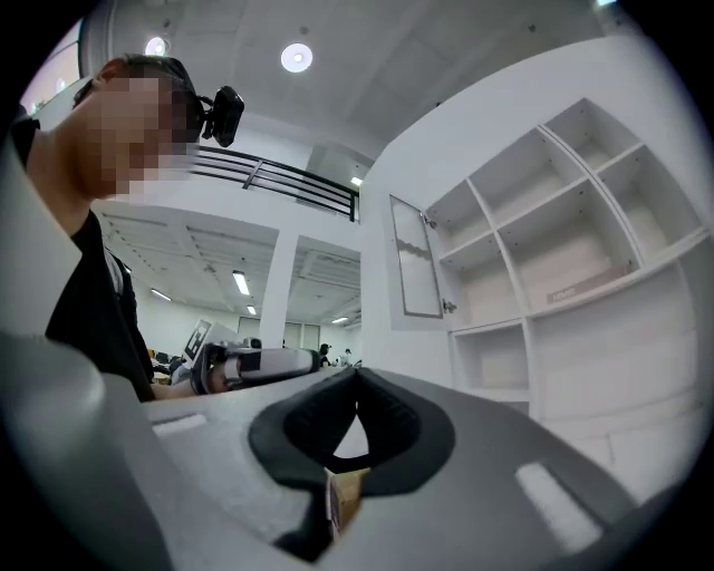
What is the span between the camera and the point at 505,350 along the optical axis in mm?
573

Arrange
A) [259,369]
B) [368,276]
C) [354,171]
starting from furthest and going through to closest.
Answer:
[354,171]
[368,276]
[259,369]

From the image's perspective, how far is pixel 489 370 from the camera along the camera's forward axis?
0.614 m

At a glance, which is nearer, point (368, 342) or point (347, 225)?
point (368, 342)

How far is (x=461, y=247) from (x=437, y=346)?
611mm

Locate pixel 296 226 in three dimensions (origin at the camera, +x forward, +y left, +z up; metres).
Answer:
(1.733, 0.672, 0.619)

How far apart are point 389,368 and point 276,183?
2.657 metres

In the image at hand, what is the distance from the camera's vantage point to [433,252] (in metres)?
0.731

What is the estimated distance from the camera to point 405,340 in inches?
45.85

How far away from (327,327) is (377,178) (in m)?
4.866

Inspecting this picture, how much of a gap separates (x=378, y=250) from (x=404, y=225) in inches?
39.81

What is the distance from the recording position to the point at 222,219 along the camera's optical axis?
1413 mm

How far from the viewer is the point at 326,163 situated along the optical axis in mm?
4155

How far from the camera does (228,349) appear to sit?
6.12 inches

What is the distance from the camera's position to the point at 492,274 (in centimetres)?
68.2

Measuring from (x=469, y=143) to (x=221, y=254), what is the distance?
3.497 meters

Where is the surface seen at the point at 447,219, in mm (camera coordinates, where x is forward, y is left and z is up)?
(878, -526, 375)

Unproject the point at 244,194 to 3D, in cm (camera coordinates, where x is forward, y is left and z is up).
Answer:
(154.6, 125.9, 99.3)

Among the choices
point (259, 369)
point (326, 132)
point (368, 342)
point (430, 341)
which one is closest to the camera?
point (259, 369)

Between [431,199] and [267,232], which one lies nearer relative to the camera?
[431,199]

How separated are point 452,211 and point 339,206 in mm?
2095

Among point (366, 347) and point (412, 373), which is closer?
point (412, 373)

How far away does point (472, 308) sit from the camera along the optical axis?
0.751m
